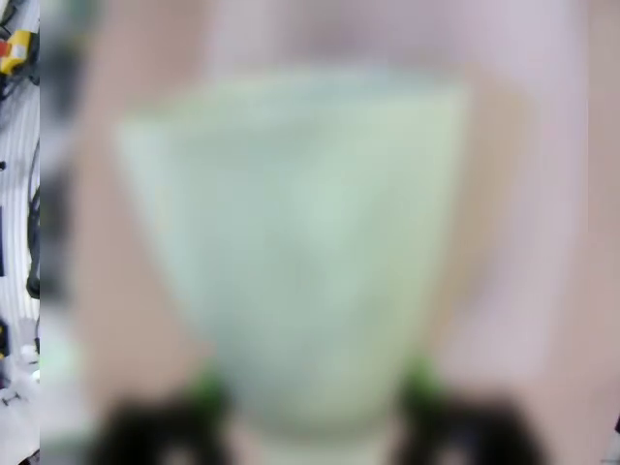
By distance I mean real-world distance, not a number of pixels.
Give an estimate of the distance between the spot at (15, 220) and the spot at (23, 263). 9.1 cm
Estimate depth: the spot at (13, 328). 55.8 cm
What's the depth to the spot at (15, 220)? 52.4 cm
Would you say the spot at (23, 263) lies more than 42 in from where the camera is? no
